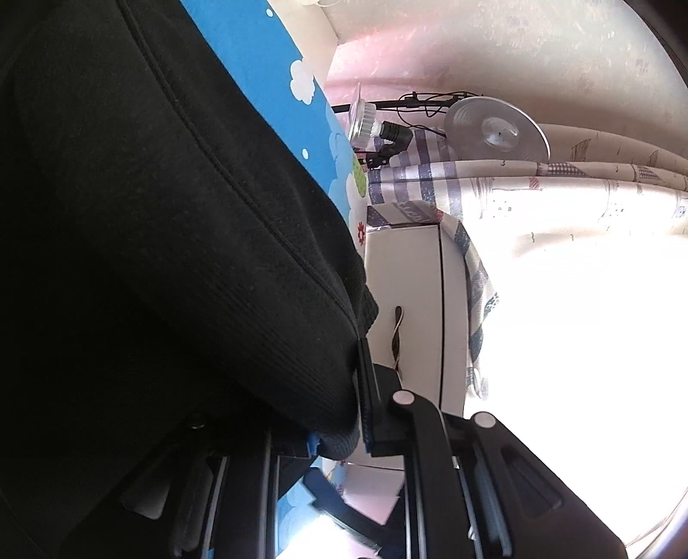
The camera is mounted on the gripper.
Is the spot at pixel (338, 231) less than 90 millimeters away from where the picture was taken? No.
whether the spot at pixel (479, 238) is farther from the viewer than the spot at pixel (470, 103) Yes.
What distance is the spot at pixel (381, 173) from the camera at? ~579 millimeters.
How far from the camera would you say the spot at pixel (447, 78) is? ~560 millimeters.
Estimate the camera's range to the spot at pixel (562, 207). ~460 millimeters.
What depth does the camera see the spot at pixel (552, 165) at? ~437 millimeters.
